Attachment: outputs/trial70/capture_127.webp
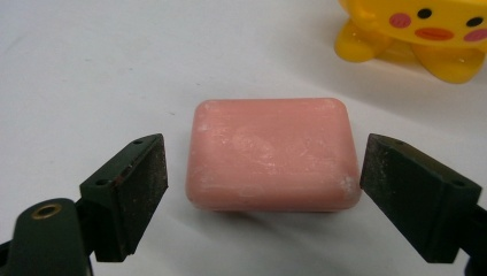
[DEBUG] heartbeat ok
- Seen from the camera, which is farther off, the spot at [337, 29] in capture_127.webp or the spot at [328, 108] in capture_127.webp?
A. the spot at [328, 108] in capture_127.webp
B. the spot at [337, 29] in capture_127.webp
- B.
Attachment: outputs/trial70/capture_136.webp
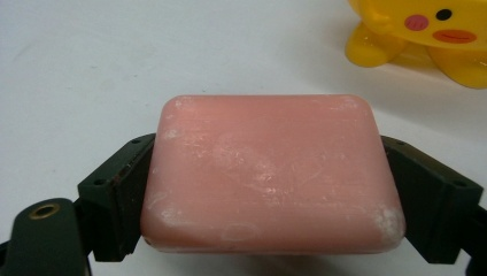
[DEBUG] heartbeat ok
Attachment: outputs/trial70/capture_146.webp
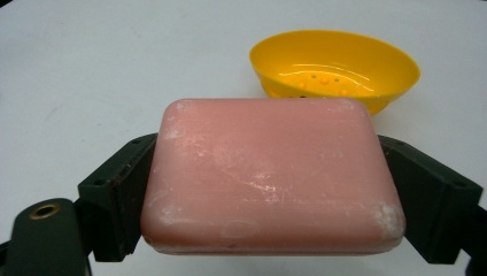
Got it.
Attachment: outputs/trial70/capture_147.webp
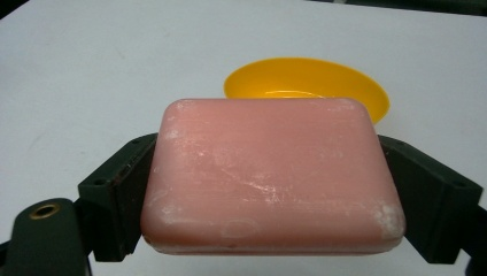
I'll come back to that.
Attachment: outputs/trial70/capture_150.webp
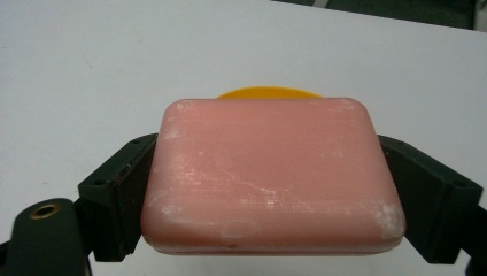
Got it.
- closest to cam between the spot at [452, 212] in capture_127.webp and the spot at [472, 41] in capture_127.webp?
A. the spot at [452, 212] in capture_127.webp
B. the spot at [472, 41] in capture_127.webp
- A.
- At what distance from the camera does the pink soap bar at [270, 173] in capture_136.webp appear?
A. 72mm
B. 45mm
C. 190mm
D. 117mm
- A.
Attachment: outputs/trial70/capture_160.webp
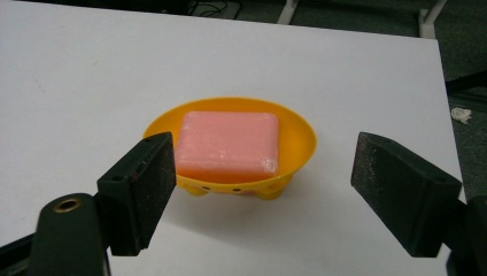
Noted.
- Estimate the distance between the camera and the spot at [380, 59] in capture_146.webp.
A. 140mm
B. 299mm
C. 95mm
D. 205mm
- D.
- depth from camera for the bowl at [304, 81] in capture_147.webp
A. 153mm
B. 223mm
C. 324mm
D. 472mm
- B.
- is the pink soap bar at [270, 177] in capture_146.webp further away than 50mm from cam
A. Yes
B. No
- A.
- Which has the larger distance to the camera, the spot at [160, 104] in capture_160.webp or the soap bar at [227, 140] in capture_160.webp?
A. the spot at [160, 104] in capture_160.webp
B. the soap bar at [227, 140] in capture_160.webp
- A.
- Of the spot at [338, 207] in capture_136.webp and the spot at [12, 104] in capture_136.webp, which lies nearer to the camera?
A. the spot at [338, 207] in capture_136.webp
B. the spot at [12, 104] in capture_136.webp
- A.
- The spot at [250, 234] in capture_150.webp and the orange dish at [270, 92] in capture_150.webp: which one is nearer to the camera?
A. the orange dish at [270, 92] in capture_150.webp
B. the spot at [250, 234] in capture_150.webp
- B.
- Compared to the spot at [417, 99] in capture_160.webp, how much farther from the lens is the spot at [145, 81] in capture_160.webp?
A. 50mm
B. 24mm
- A.
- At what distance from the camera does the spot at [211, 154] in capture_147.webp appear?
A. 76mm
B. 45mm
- A.
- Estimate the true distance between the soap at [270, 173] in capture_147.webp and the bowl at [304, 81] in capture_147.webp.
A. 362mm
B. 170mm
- B.
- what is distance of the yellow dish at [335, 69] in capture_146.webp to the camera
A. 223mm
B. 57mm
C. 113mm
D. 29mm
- A.
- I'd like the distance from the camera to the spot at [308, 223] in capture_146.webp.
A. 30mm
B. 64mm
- B.
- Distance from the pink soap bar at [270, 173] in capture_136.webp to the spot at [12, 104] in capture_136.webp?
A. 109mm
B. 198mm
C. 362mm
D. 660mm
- B.
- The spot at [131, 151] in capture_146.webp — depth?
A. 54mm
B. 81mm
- B.
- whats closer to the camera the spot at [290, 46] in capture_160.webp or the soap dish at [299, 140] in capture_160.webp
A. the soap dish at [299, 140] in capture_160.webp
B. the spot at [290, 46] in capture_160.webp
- A.
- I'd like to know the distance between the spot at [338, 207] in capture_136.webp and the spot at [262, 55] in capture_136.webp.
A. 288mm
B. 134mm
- B.
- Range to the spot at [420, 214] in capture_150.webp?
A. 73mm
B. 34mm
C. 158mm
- A.
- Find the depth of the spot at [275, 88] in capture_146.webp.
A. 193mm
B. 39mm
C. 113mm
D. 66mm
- A.
